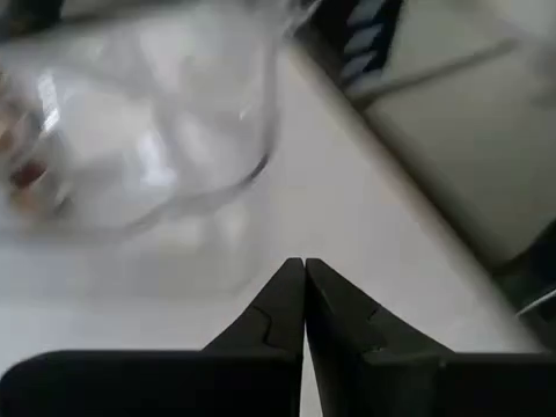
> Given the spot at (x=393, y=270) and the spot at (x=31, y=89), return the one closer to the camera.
the spot at (x=393, y=270)
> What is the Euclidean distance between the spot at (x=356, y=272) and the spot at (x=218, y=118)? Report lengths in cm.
15.8 cm
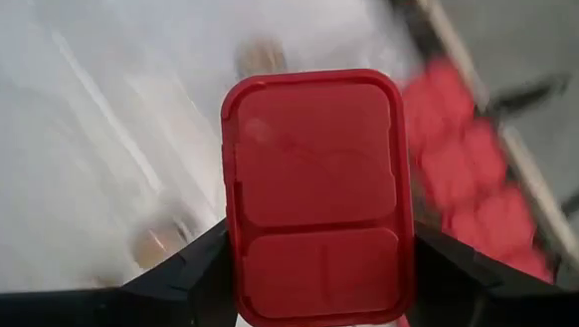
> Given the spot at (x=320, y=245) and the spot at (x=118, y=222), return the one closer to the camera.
the spot at (x=320, y=245)
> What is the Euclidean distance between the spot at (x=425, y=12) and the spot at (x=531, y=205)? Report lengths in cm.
21.8 cm
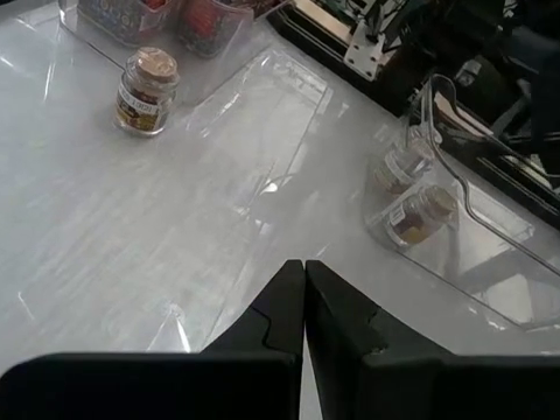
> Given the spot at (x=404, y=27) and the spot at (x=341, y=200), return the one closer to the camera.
the spot at (x=341, y=200)
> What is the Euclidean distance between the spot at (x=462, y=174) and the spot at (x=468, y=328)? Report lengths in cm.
25.6 cm
